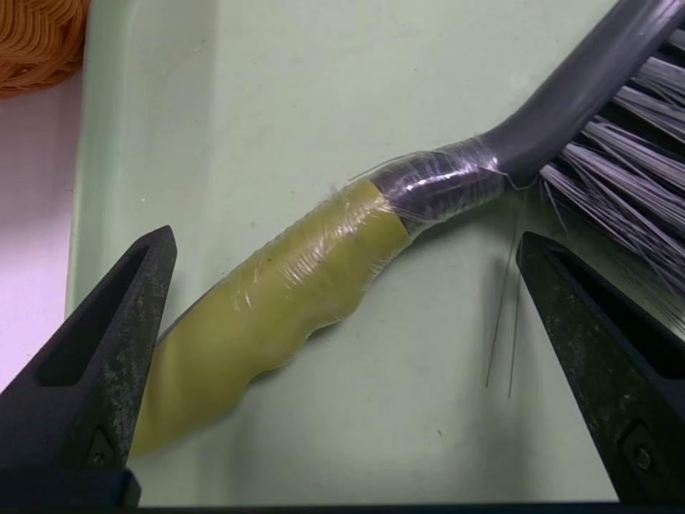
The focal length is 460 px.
The camera is separated from point <316, 259> by 12.0 centimetres.
Along the camera's viewing axis, point <457, 248> is 14.3 centimetres out.
The distance of point <622, 397> from point <13, 330> is about 18.9 centimetres.
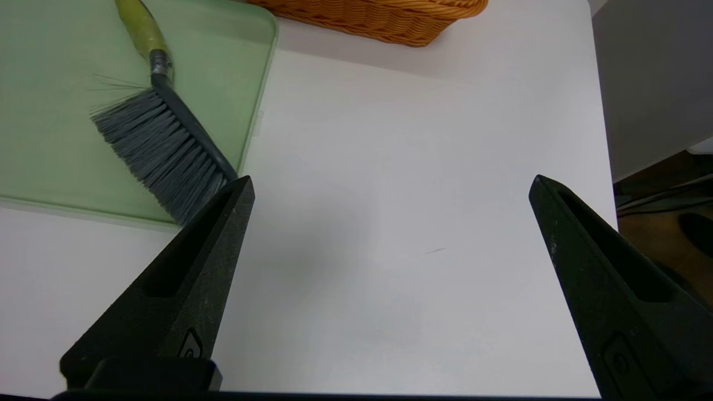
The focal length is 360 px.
The camera is separated from point <446, 131> by 40.5 centimetres.
Along the camera's viewing axis, point <343, 140> is 38.4 centimetres out.
The distance of point <343, 140> from point <154, 324> is about 33.1 centimetres.
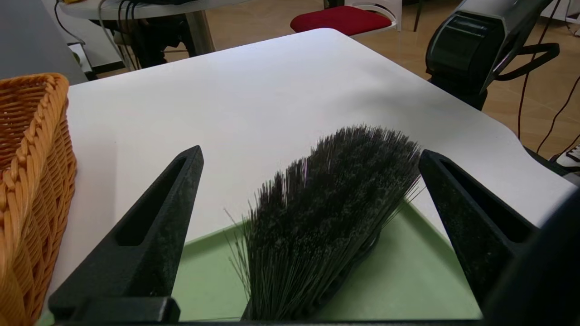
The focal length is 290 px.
The camera is separated from point <295, 161> by 29.3 centimetres.
Along the camera's viewing axis, point <406, 33> is 224.4 centimetres out.
The distance of point <17, 239> from point <406, 33> is about 256.7 centimetres.
